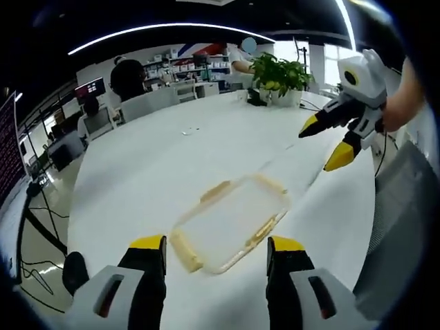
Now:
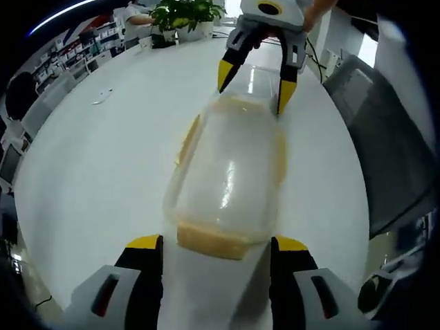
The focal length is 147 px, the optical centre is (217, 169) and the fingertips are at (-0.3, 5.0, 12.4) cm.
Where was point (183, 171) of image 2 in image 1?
[199, 210]
